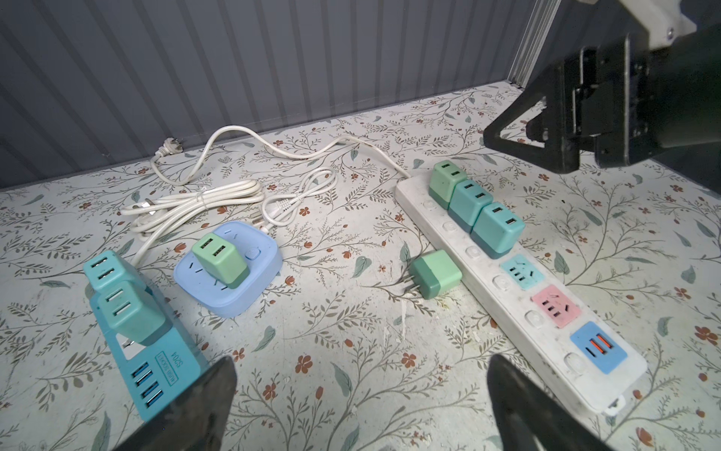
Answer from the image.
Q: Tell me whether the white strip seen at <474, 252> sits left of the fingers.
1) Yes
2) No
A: 2)
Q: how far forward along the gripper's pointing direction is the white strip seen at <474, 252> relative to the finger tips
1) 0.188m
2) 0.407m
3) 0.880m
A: 1)
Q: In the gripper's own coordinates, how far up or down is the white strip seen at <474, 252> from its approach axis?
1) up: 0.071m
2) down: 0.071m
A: 2)
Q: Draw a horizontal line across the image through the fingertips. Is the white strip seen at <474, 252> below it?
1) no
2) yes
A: 1)
